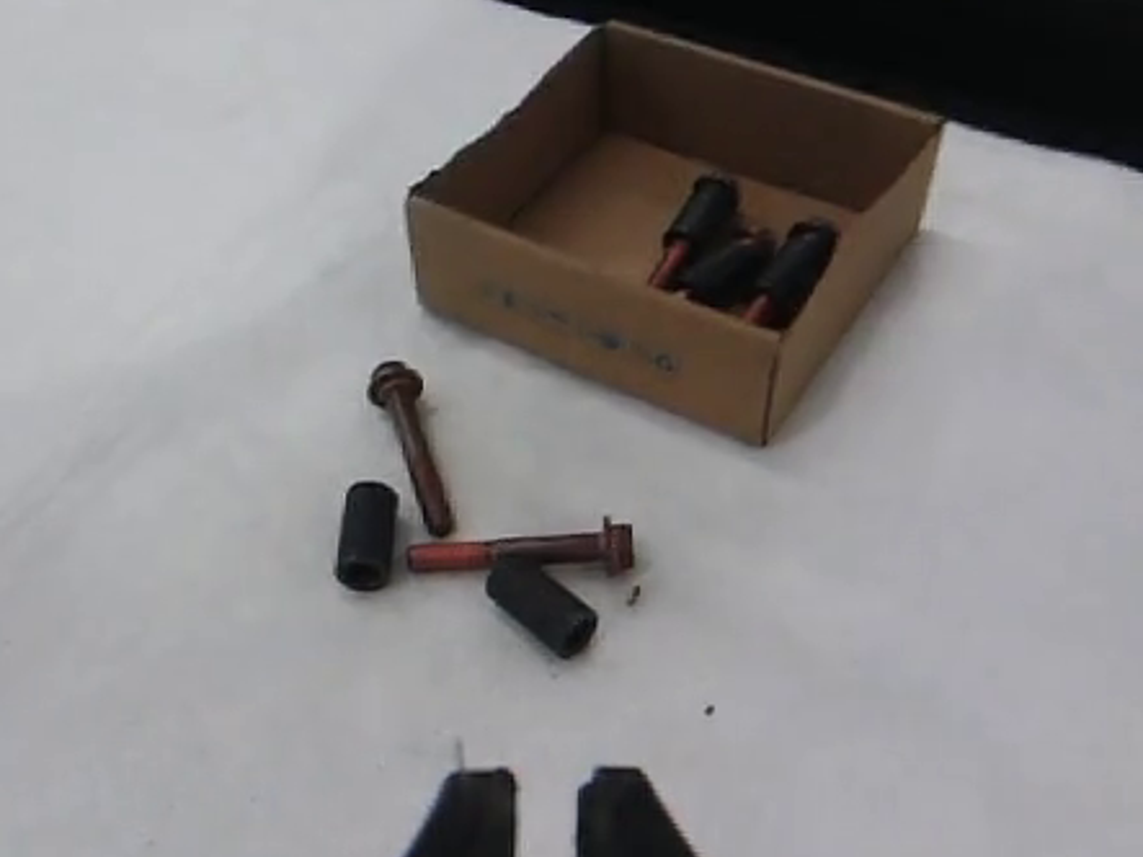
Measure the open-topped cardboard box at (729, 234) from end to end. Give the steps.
Real span: about 15.8 cm
Edges: (486, 135), (870, 292)
Span in pixels = sqrt((870 - 486)^2 + (292 - 135)^2) = 415 px
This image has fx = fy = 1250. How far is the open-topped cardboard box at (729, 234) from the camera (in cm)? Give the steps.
Depth = focal length * real span / span in pixels = 1250 * 15.8 / 415 = 47.6 cm
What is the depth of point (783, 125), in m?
0.520
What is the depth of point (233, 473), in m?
0.433
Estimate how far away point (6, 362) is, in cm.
47.1
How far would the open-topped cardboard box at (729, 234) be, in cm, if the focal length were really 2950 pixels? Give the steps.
Depth = focal length * real span / span in pixels = 2950 * 15.8 / 415 = 112.3 cm
